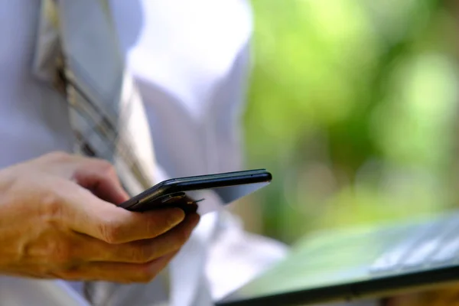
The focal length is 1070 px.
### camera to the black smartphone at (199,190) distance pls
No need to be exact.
Somewhere near 29 inches.

